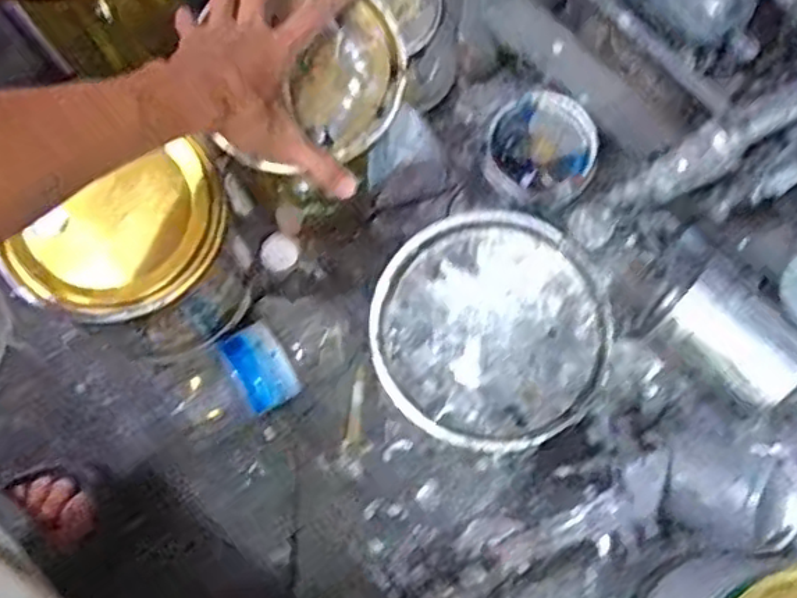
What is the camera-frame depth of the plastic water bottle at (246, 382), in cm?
69.3
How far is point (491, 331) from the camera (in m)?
0.53
